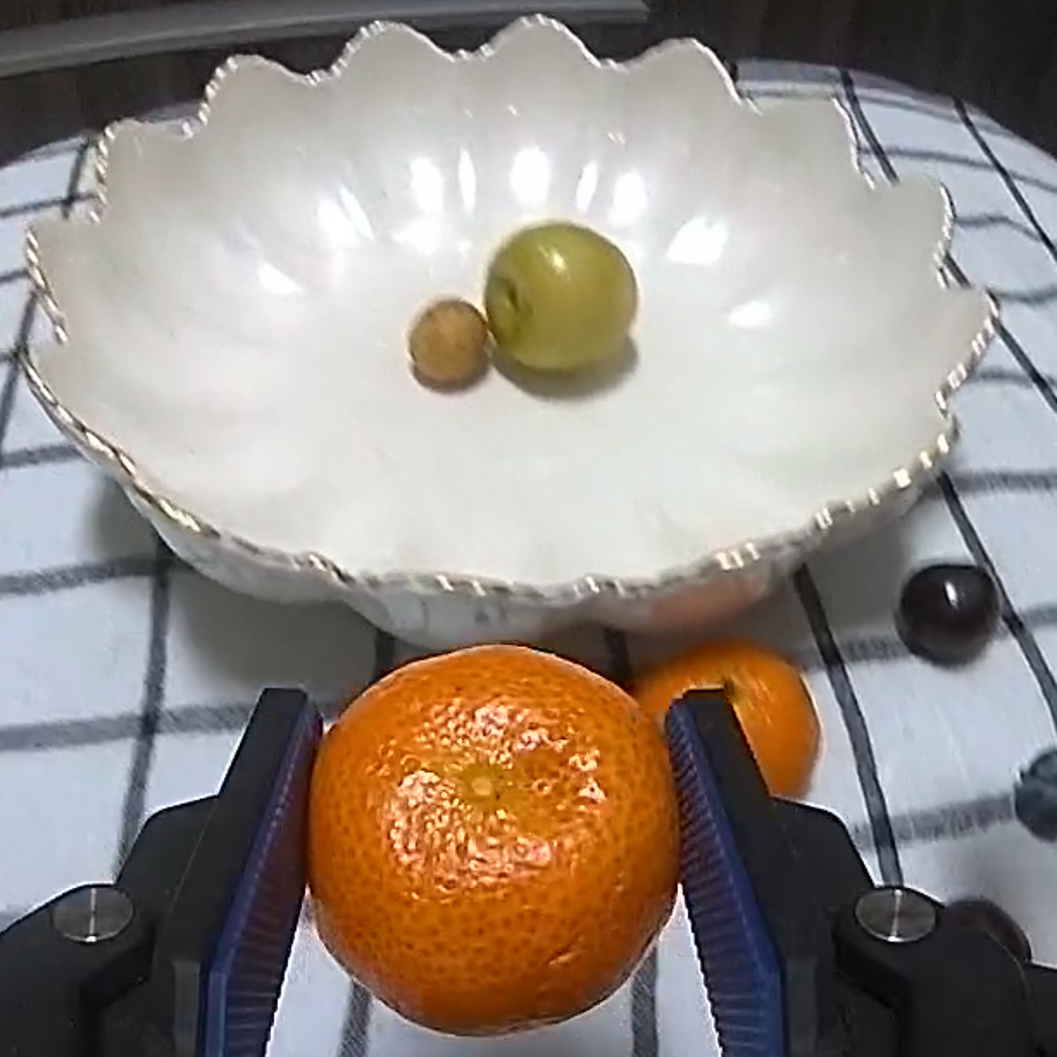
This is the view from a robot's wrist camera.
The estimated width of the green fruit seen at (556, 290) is 47 millimeters.
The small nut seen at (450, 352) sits 330 millimeters from the camera.
